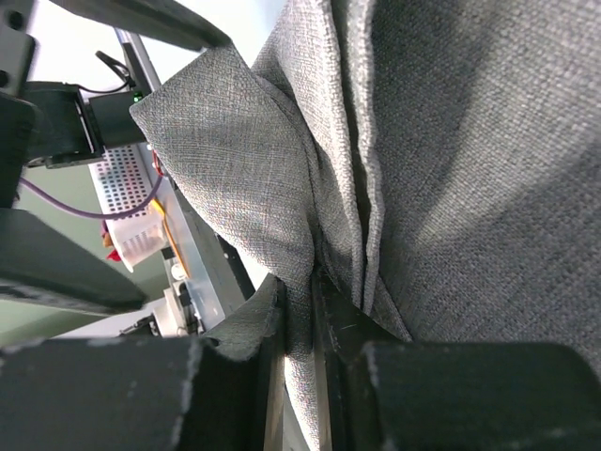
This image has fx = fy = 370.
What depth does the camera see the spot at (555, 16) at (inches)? Its depth is about 2.5 in.
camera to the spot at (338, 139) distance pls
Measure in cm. 10.5 cm, roughly.
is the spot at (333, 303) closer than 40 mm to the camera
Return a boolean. False
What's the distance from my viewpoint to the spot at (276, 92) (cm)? I'd say 14.1 cm.
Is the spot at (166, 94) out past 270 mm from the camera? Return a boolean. False
